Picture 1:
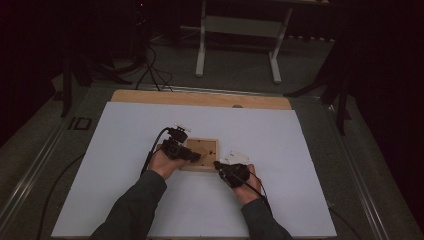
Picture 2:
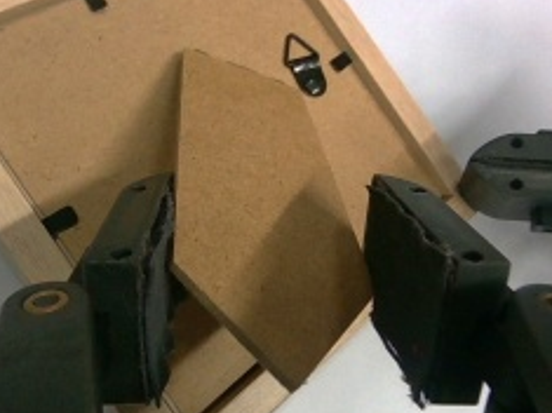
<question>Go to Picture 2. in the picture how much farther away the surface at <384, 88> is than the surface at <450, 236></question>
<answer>Around 8.1 cm.</answer>
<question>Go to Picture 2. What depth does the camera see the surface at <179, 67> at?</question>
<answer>Around 13.2 cm.</answer>
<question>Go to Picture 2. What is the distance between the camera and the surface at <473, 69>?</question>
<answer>Around 22.5 cm.</answer>
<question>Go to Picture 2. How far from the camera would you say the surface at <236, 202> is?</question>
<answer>Around 9.0 cm.</answer>
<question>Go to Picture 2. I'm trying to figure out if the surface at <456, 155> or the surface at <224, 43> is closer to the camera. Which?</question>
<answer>The surface at <224, 43>.</answer>
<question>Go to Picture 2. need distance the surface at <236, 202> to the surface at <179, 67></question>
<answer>Around 5.8 cm.</answer>
